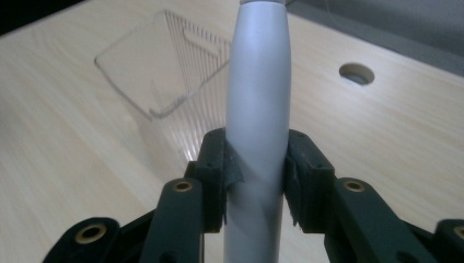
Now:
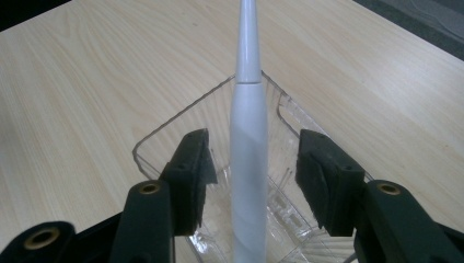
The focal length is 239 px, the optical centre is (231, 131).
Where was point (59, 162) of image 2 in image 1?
[37, 125]
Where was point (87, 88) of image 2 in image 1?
[57, 76]
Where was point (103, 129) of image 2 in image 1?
[73, 99]
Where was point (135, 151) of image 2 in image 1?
[94, 60]
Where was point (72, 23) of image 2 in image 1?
[41, 37]
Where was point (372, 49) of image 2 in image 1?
hidden
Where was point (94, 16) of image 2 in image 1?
[59, 31]
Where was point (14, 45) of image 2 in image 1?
out of view
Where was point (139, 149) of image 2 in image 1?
[97, 59]
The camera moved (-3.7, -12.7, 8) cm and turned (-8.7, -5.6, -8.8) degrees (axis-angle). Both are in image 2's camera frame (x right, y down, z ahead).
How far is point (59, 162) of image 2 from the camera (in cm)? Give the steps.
In image 1: (37, 125)
Lens distortion: small
With the camera's turn undone = (37, 125) rotated by (8.7, 5.6, 8.8) degrees = (75, 63)
Parallax in y = 63 − 162 = -99 px
Pixels from centre = 63 − 131 = -68 px
Depth = (focal length × move down − pixels from centre × move ahead) ÷ parallax = (239 × (-12.7) − (-68) × 8) ÷ (-99) = (-3035.3 − (-544)) ÷ (-99) = -2491.3 ÷ (-99) = 25.2 cm
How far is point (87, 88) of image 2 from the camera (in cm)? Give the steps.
In image 1: (57, 76)
Lens distortion: small
With the camera's turn undone = (57, 76) rotated by (8.7, 5.6, 8.8) degrees = (95, 16)
Parallax in y = 16 − 88 = -72 px
Pixels from centre = 16 − 131 = -115 px
Depth = (focal length × move down − pixels from centre × move ahead) ÷ parallax = (239 × (-12.7) − (-115) × 8) ÷ (-72) = (-3035.3 − (-920)) ÷ (-72) = -2115.3 ÷ (-72) = 29.4 cm
